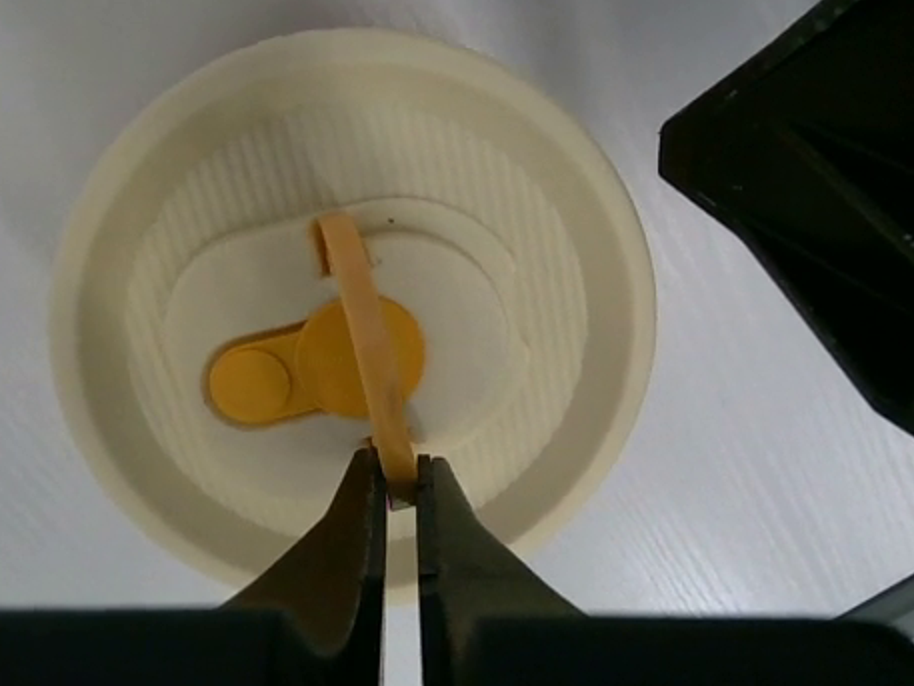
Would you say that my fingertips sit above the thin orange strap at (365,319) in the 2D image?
no

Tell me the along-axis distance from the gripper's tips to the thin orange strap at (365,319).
1 cm

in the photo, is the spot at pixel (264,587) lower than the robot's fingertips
yes

